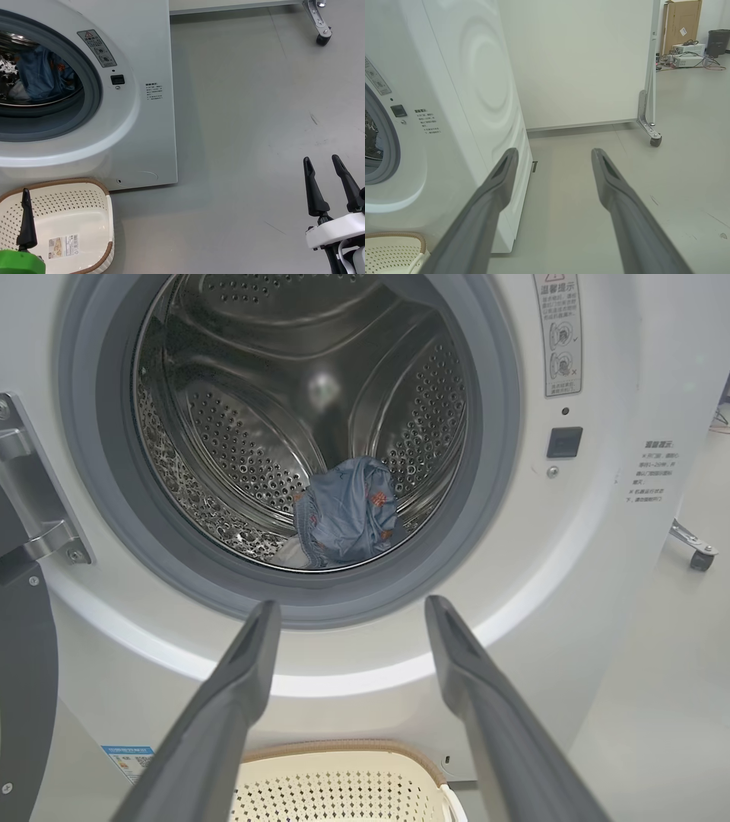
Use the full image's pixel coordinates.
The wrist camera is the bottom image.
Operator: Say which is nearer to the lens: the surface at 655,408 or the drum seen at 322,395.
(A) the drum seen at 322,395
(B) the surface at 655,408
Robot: (B) the surface at 655,408
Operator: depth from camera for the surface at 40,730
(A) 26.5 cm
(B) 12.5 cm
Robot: (A) 26.5 cm
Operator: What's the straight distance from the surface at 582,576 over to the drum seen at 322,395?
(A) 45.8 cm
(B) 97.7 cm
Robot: (A) 45.8 cm
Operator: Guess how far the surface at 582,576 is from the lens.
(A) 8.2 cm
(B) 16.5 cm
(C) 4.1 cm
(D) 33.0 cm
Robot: (D) 33.0 cm
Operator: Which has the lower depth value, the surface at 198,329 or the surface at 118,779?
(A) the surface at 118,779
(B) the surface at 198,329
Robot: (A) the surface at 118,779
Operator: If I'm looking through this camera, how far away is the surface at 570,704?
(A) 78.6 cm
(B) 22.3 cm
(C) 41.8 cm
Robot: (C) 41.8 cm
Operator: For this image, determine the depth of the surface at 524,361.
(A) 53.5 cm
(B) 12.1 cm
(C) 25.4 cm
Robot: (C) 25.4 cm
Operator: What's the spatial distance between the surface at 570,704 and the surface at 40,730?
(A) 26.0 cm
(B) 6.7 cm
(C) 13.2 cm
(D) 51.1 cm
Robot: (D) 51.1 cm
